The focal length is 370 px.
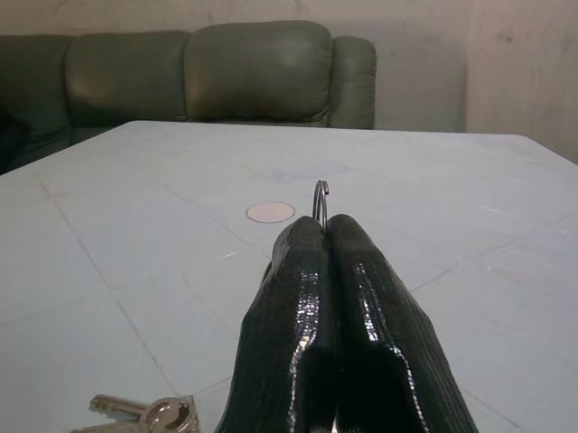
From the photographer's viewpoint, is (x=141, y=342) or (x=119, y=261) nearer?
(x=141, y=342)

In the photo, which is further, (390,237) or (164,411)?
(390,237)

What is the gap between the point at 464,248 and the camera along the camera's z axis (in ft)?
0.968

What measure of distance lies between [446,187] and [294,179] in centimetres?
17.9

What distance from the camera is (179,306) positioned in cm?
23.2

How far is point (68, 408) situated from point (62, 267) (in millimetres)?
138

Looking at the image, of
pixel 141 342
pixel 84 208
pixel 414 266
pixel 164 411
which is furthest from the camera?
pixel 84 208

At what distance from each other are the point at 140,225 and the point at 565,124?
2.869 feet

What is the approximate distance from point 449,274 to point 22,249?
0.340 metres

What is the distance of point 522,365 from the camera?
0.187m

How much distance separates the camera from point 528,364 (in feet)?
0.614

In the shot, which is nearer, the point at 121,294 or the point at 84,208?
the point at 121,294

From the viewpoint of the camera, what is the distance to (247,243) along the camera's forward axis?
0.998ft

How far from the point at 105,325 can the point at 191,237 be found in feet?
0.360

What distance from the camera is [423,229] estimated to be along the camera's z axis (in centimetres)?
32.5

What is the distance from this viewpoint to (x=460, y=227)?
0.328 metres

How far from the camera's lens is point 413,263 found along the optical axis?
0.904 ft

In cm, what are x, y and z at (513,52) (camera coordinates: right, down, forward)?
(62.8, -44.7, 99.4)

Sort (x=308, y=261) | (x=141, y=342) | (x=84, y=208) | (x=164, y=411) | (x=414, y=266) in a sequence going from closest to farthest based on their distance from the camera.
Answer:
(x=308, y=261)
(x=164, y=411)
(x=141, y=342)
(x=414, y=266)
(x=84, y=208)

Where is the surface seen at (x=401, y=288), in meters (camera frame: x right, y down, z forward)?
(0.022, 0.014, 0.068)

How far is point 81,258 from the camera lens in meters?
0.286

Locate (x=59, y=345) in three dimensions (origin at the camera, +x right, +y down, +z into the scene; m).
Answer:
(-0.129, 0.074, 0.205)

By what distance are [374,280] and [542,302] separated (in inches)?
8.95
